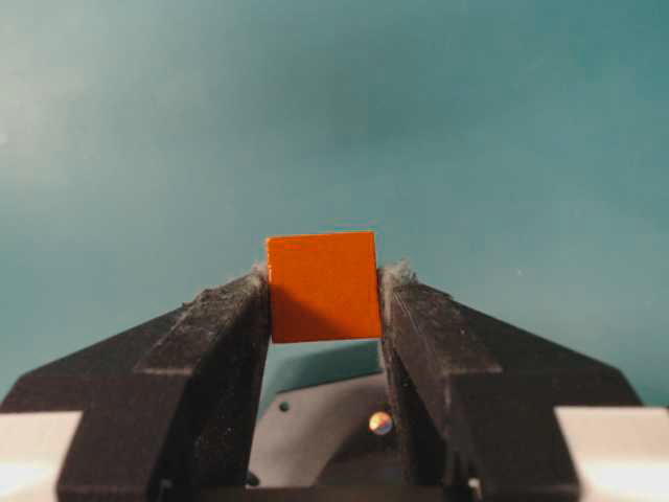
Question: does the spot at pixel (468, 24) exceed 0.1 meters in distance from the camera
Answer: Yes

Question: Say the depth of the spot at pixel (32, 246).
Answer: Around 0.366 meters

Question: Taking 0.7 meters as the threshold, is the spot at pixel (261, 226) beyond it from the camera?
Answer: No

